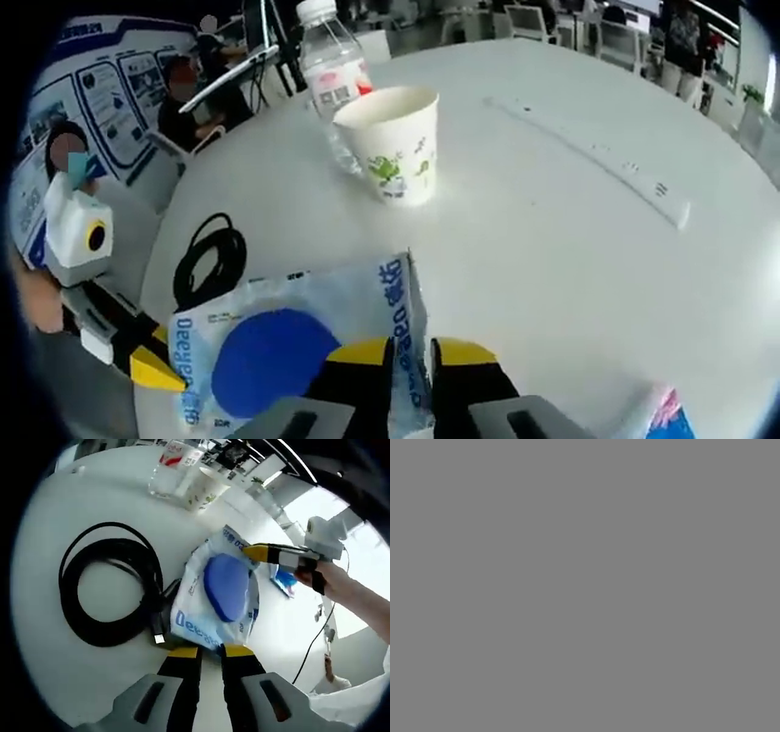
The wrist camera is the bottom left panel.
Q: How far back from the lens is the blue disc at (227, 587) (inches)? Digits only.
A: 6.4
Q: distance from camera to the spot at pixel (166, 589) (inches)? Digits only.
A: 4.9
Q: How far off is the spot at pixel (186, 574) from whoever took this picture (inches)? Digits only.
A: 5.1
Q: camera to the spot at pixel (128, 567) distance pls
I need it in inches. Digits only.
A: 4.4
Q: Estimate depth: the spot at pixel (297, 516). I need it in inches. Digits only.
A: 101.2
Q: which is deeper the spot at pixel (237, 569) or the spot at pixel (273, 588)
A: spot at pixel (273, 588)
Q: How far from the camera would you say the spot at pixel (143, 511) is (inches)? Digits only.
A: 5.9
